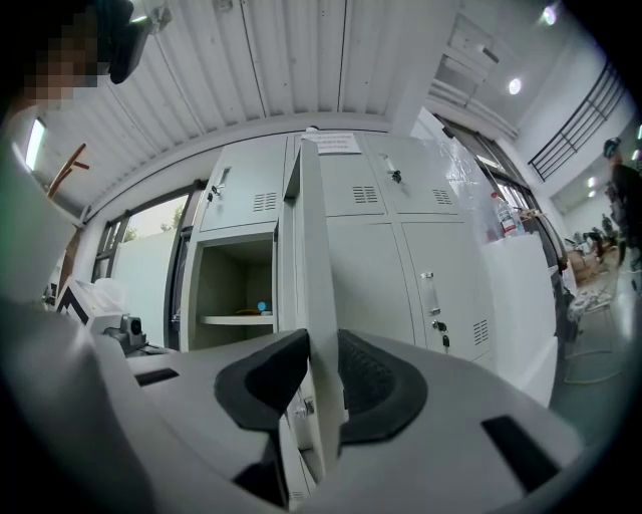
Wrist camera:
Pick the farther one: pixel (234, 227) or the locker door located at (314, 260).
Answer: Pixel (234, 227).
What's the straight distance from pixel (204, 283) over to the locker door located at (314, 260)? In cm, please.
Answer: Approx. 45.4 centimetres.
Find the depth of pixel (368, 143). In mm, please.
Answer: Approx. 508 millimetres.
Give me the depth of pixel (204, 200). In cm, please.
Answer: Approx. 41.5 centimetres.
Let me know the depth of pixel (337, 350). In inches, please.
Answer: Approx. 4.0 inches.
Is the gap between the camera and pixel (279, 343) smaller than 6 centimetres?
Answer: No.
